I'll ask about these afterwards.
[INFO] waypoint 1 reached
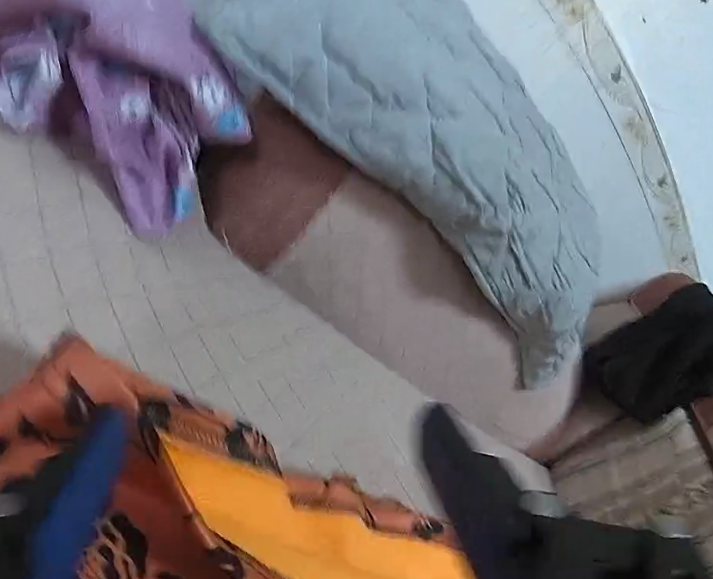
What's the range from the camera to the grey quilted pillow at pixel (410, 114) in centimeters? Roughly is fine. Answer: 36 cm.
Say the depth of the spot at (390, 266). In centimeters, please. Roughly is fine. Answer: 48 cm.
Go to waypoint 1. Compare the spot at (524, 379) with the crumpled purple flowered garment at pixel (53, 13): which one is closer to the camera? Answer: The crumpled purple flowered garment at pixel (53, 13).
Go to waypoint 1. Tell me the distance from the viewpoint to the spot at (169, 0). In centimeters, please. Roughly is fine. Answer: 28 cm.
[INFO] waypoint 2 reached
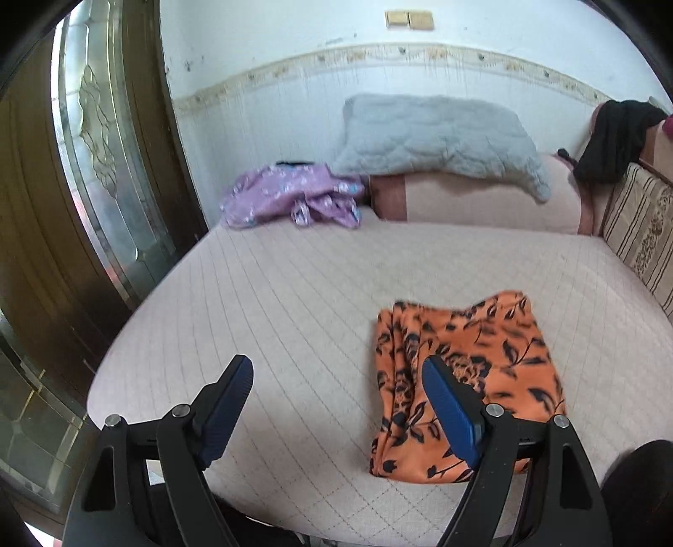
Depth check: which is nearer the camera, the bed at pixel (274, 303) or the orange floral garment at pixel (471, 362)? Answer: The orange floral garment.
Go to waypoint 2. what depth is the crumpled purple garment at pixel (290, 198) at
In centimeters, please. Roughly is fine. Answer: 65 cm.
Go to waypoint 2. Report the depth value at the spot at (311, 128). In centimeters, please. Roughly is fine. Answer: 86 cm.
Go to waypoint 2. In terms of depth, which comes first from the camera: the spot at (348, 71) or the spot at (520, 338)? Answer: The spot at (520, 338).
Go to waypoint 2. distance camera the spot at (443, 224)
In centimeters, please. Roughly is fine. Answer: 66 cm.
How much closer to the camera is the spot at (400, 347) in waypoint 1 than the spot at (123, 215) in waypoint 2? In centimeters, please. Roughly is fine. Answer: 15 cm.
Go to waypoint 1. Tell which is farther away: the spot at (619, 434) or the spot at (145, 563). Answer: The spot at (619, 434).
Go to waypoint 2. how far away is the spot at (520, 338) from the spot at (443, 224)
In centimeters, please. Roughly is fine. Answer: 47 cm.
